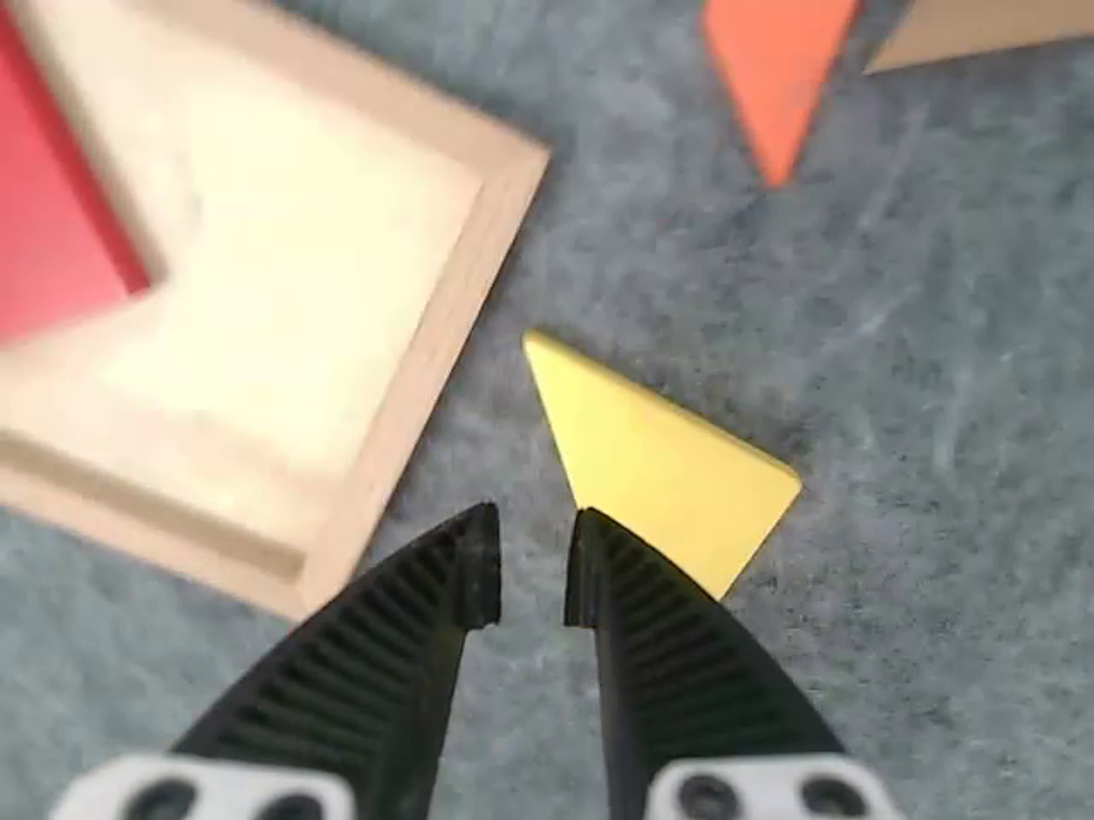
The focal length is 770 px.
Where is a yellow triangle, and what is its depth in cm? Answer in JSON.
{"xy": [658, 463], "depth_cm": 17.3}
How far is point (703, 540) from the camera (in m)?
0.179
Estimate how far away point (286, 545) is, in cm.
18.6
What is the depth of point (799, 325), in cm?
17.2
